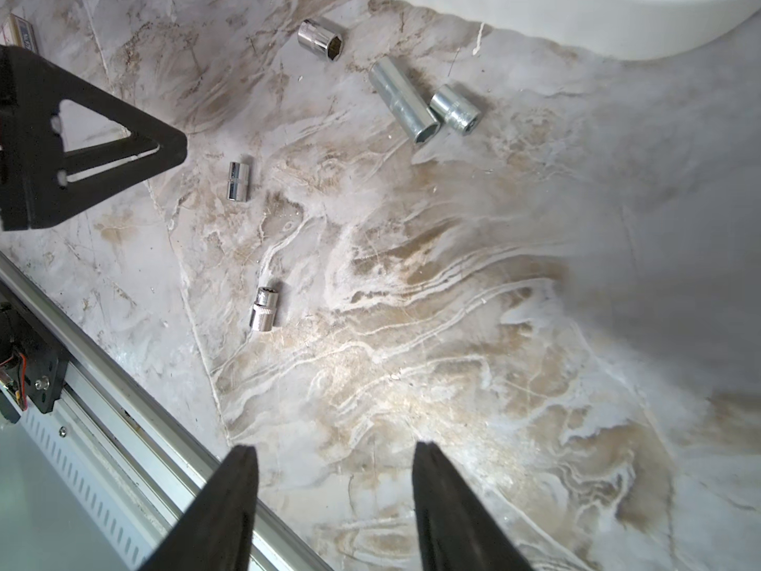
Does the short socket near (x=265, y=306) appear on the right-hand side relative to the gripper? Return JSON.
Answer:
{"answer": false}
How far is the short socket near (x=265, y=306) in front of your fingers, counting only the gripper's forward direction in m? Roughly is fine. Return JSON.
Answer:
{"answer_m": 0.14}
